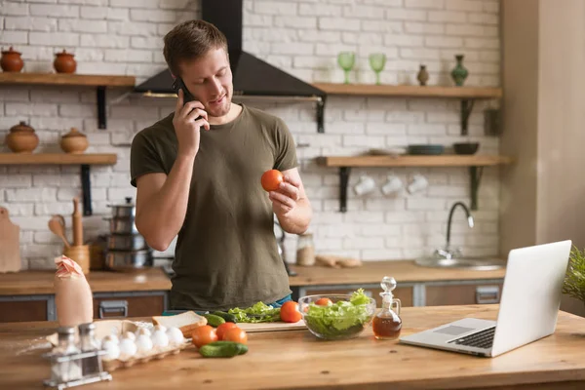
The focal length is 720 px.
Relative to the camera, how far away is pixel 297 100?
4.24 meters

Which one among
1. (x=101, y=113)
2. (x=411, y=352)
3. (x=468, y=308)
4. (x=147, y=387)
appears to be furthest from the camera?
(x=101, y=113)

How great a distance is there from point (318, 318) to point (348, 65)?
2.63 meters

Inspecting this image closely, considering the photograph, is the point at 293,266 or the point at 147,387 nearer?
the point at 147,387

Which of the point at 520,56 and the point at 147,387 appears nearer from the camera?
the point at 147,387

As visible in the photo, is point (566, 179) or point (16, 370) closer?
point (16, 370)

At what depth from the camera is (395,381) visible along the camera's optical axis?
1631 mm

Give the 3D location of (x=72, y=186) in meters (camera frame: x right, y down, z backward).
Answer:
(-1.27, -0.05, -4.16)

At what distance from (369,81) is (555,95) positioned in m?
1.11

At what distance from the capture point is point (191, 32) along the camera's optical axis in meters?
2.33

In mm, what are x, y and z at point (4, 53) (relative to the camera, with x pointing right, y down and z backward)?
(-1552, -764, -3881)

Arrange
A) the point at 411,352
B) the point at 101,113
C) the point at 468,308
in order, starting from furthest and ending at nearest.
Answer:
1. the point at 101,113
2. the point at 468,308
3. the point at 411,352

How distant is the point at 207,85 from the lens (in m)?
2.35

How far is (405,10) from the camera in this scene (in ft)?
15.0

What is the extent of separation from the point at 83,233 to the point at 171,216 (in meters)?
2.08

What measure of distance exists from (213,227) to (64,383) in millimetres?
938

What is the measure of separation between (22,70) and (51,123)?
0.33 meters

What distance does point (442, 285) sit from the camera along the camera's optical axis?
3.95m

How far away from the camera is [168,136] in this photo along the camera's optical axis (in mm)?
2465

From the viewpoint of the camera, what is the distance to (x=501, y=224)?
15.5ft

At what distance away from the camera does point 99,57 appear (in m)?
4.16

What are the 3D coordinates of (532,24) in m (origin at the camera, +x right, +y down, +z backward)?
(1.44, -1.02, -4.30)

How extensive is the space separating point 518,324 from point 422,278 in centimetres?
199
